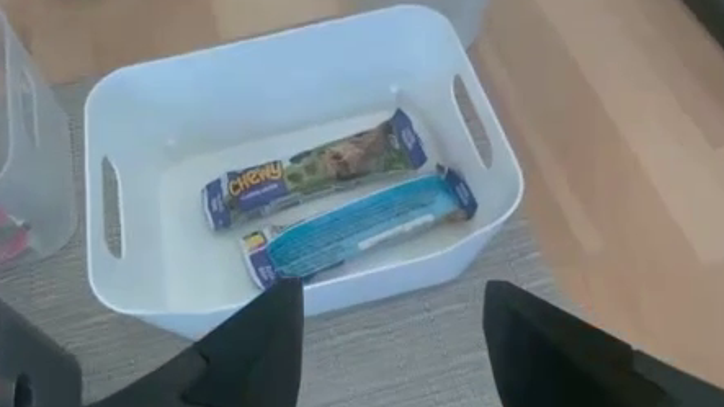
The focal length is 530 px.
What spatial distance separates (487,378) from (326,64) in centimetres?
19.6

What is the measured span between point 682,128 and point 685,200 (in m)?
0.054

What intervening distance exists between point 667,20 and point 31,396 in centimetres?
46.1

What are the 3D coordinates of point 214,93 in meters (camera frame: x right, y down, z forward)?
(-0.086, -0.063, 0.306)

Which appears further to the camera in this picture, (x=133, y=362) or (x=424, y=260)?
(x=133, y=362)

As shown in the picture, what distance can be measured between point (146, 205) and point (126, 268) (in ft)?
0.209

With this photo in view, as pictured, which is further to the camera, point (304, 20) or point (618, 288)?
point (304, 20)

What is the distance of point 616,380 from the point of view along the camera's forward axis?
2.65 inches

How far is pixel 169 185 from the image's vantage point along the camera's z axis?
0.332 m

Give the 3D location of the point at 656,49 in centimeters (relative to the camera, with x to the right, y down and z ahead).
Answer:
(20.6, -10.7, 38.1)

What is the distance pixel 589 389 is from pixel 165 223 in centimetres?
29.1

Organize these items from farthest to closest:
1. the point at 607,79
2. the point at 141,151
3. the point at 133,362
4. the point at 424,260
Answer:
the point at 607,79 > the point at 141,151 > the point at 133,362 > the point at 424,260

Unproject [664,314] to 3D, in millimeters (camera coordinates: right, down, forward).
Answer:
(164, 61, 288)

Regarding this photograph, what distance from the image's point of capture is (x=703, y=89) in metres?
0.363

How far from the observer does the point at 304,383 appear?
27.4cm

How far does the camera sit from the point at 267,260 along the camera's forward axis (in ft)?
0.961

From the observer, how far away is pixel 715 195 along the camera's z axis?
0.324 metres

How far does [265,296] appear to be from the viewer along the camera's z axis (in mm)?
98

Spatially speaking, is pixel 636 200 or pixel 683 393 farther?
pixel 636 200

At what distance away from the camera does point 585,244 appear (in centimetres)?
31.0

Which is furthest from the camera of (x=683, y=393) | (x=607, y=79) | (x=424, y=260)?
(x=607, y=79)

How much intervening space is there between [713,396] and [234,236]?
275 millimetres

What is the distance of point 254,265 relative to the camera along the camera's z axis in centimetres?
29.4
